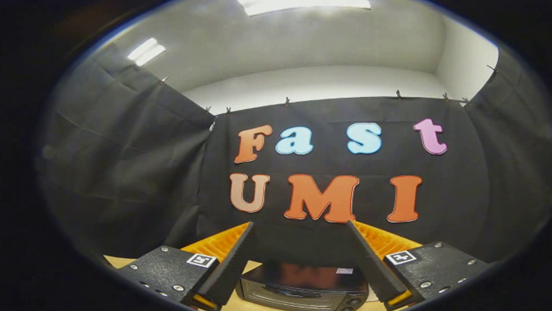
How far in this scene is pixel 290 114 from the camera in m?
1.017

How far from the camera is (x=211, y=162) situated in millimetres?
958

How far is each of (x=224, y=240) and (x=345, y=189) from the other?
0.772 m

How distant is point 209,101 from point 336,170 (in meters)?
1.918

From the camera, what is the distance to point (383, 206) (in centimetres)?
58.9

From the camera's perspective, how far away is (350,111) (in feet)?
2.864

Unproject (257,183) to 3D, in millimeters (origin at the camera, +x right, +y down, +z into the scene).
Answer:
(-119, 179, 899)

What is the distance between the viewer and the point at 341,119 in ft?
2.868

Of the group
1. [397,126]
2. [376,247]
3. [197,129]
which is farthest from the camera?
[197,129]

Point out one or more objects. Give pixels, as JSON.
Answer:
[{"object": "toaster oven", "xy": [304, 289]}]

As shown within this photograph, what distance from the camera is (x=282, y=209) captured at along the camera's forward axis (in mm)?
803

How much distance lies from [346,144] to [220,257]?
0.888 m

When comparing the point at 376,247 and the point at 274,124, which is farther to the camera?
the point at 274,124

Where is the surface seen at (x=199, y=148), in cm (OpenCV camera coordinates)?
(-58.2, -6.6, 94.2)

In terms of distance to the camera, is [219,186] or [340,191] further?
[219,186]

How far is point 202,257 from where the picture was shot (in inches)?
2.49

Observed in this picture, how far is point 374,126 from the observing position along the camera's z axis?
770 millimetres

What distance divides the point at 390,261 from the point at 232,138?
3.718 feet
